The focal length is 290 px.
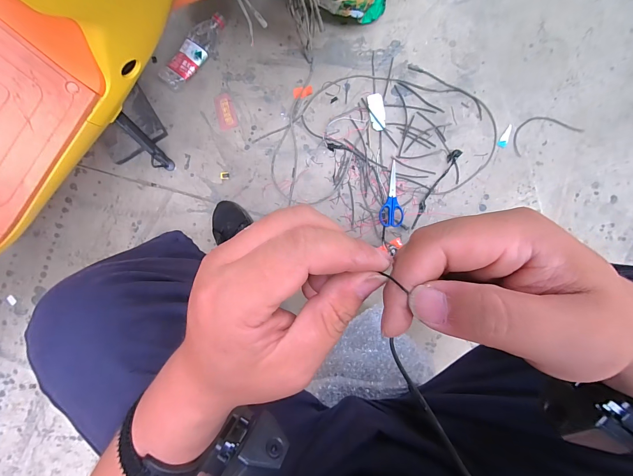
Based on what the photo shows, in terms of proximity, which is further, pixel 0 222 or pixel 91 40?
pixel 0 222

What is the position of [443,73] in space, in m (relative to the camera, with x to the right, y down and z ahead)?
(0.321, -0.415, 0.733)

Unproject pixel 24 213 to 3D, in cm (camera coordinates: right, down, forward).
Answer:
(-57.9, -4.9, 57.7)

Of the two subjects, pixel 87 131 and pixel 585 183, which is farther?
pixel 585 183

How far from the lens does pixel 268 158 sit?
2.492 feet

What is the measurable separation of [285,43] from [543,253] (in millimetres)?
837

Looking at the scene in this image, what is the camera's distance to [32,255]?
0.797 meters

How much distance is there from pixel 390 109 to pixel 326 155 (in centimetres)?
19.8

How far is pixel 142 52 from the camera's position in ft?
1.810

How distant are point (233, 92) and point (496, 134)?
68.0 cm

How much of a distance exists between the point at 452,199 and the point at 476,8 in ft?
1.585

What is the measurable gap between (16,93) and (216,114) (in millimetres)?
373

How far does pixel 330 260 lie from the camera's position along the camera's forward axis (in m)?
0.117

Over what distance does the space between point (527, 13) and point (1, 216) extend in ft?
4.097

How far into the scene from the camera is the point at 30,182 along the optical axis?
21.76 inches

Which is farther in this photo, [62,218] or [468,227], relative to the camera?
[62,218]

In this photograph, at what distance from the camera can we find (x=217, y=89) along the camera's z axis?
2.504ft

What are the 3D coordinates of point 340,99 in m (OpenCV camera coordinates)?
(0.063, -0.356, 0.747)

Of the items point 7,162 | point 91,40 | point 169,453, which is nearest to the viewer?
point 169,453

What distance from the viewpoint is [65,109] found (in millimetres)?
534

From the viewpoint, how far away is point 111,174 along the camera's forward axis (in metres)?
0.770

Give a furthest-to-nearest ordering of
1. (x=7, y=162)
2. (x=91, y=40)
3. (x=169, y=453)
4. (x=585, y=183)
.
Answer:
1. (x=585, y=183)
2. (x=7, y=162)
3. (x=91, y=40)
4. (x=169, y=453)

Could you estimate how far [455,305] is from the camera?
0.114m
